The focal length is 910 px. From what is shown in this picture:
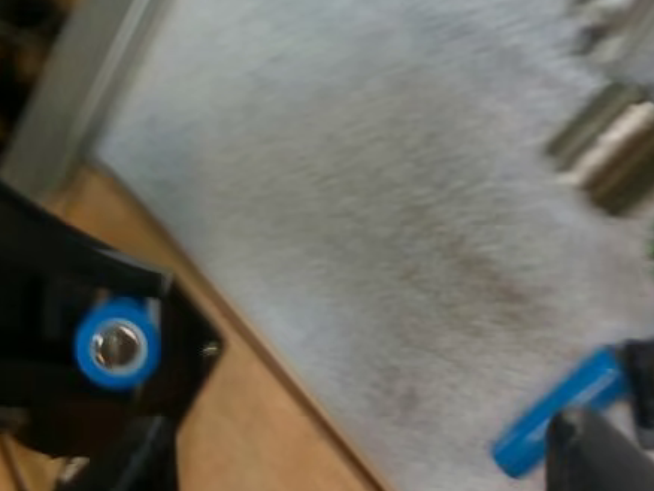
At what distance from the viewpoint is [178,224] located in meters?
0.56

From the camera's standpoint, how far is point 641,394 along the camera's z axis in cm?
33.4

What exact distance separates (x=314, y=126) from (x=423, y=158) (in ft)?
0.27

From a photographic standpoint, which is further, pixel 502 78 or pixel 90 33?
pixel 90 33

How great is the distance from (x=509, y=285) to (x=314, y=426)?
12.7cm

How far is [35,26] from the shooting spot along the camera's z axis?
73.56 inches

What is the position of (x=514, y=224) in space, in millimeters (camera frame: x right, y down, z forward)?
(82, -9, 398)

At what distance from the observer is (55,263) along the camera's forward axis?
218 millimetres

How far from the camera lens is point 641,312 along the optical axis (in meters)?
0.35

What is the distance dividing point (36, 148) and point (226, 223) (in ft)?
0.69

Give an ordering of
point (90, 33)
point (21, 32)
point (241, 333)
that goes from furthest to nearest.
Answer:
point (21, 32), point (90, 33), point (241, 333)

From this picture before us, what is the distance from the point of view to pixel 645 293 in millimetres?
353

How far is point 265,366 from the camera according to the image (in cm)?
48.5

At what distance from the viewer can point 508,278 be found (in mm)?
394

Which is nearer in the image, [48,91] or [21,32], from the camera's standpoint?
[48,91]

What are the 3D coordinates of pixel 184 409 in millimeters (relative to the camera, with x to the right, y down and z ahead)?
(-81, 93, 519)

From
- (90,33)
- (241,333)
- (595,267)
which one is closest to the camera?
(595,267)

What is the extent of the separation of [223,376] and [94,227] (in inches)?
6.92

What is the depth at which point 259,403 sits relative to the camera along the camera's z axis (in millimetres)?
484

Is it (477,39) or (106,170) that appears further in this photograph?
(106,170)

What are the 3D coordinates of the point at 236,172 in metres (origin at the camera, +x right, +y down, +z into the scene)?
(-0.053, -0.043, 0.531)

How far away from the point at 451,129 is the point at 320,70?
0.10 meters

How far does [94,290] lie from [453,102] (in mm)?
254
